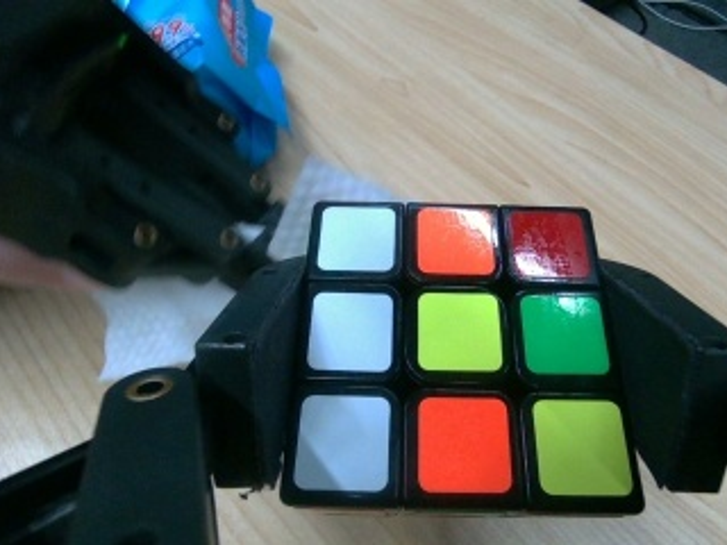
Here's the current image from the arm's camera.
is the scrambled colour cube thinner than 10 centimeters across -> yes
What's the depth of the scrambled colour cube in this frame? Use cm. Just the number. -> 7.6
